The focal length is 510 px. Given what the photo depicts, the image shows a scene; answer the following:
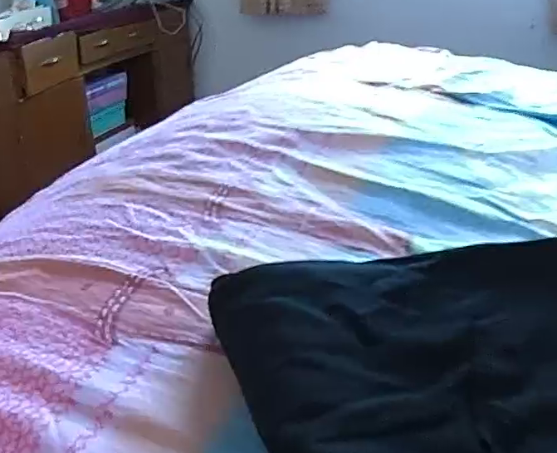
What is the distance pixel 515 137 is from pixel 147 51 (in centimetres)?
185.1

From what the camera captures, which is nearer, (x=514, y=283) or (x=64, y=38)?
(x=514, y=283)

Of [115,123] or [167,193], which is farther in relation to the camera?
[115,123]

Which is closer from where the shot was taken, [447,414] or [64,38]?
[447,414]

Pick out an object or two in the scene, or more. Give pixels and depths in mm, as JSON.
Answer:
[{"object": "bed", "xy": [3, 343], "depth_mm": 224}]

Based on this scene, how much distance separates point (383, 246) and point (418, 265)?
0.08 metres

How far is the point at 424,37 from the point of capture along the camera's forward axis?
81.48 inches

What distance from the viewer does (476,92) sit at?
2.409 ft

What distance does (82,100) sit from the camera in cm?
168.9

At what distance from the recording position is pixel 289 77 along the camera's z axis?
0.73m

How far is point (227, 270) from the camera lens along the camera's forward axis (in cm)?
26.8

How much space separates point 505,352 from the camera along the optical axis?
17.0 cm

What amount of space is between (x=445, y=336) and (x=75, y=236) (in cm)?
23.4

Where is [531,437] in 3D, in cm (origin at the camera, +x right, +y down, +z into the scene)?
(8.3, 6.6, 14.1)

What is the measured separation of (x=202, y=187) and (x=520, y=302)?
0.23 metres

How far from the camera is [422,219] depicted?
332 millimetres

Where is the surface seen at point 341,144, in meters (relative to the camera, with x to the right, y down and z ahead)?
(0.051, -0.071, 0.431)

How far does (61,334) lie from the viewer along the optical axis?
227 millimetres
